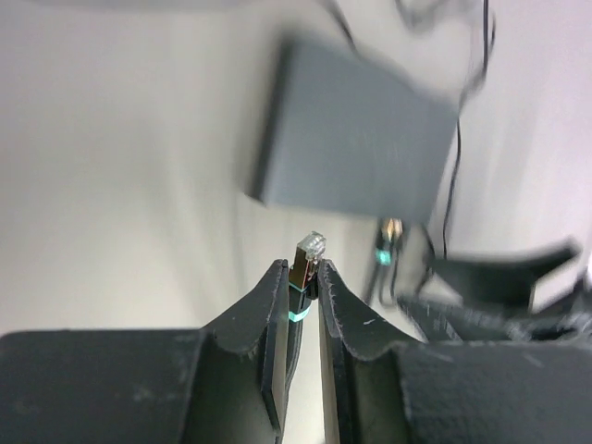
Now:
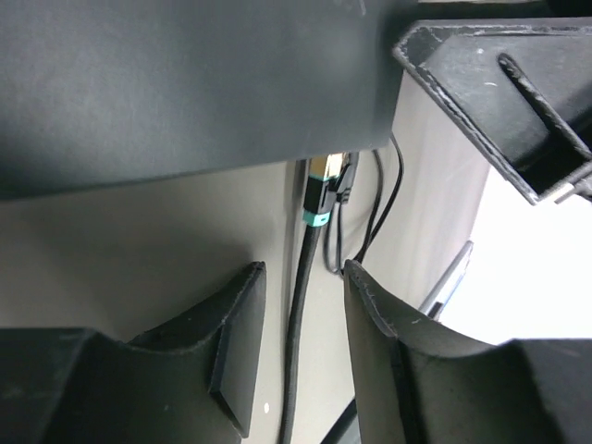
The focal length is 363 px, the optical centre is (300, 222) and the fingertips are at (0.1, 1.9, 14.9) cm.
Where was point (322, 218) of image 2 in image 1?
[385, 257]
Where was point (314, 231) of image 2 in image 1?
[381, 269]
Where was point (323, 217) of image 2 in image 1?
[386, 256]
